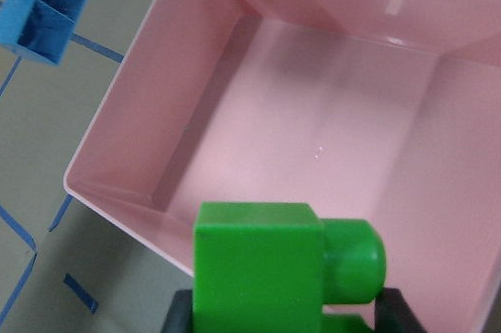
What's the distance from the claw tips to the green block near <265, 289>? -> About 1.4 inches from the green block near <265, 289>.
